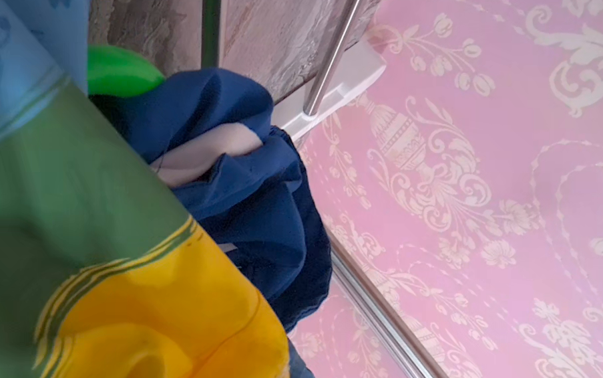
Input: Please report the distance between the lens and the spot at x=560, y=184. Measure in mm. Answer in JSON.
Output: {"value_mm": 595}
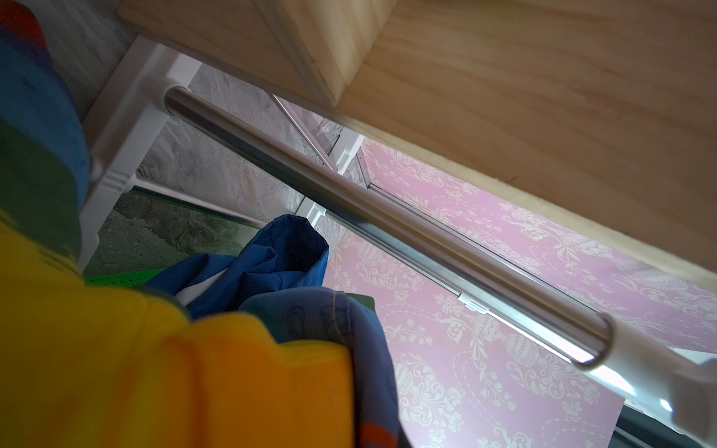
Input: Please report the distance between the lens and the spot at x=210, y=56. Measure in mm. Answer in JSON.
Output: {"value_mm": 155}
